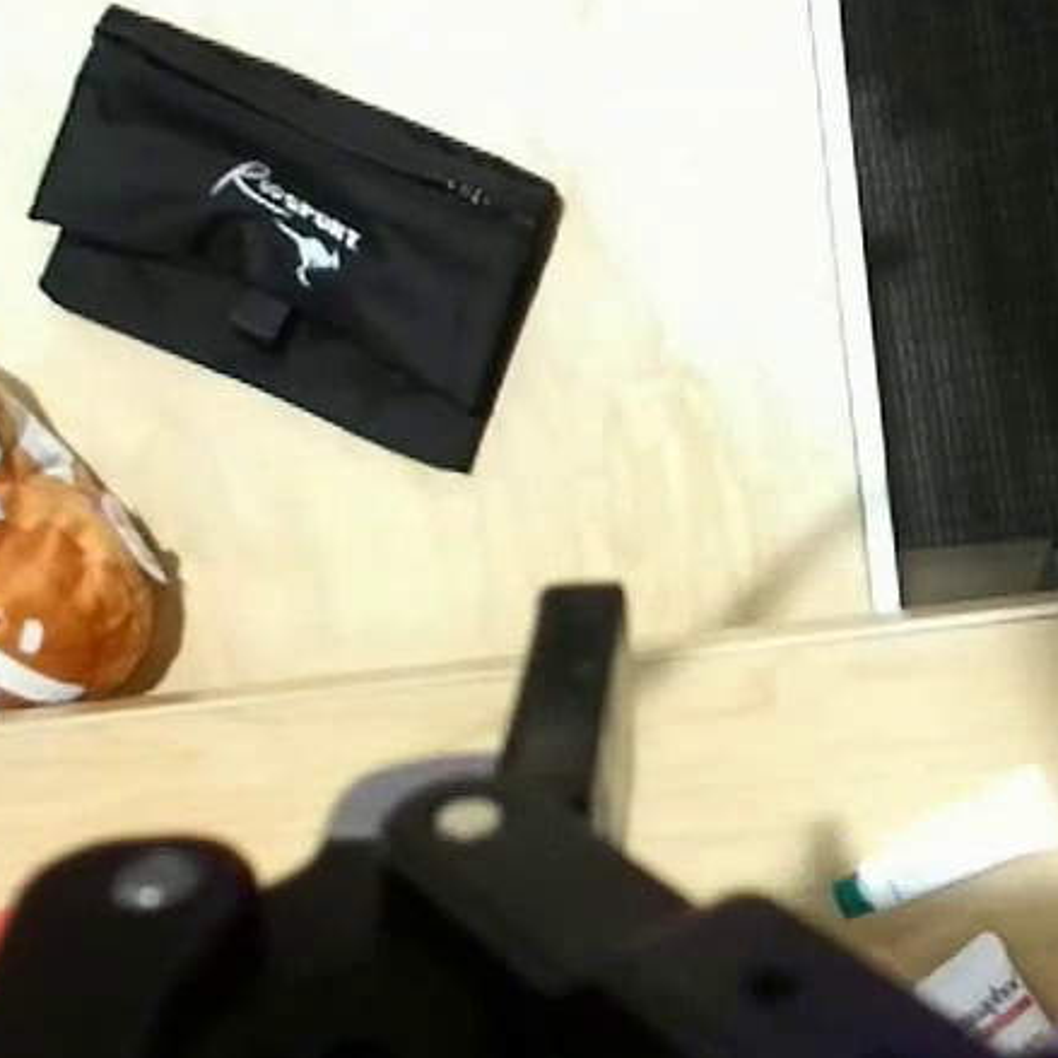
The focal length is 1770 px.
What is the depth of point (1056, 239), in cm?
124.1
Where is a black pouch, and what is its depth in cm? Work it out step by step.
Pixel: (300, 242)
Endpoints: (57, 144), (516, 332)
Apparent span = sqrt((516 - 57)**2 + (332 - 144)**2) = 496 px
Actual span ~ 16.7 cm
Depth = focal length * actual span / apparent span = 1770 * 16.7 / 496 = 59.6 cm
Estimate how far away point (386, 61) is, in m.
0.591
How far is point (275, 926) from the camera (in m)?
0.111
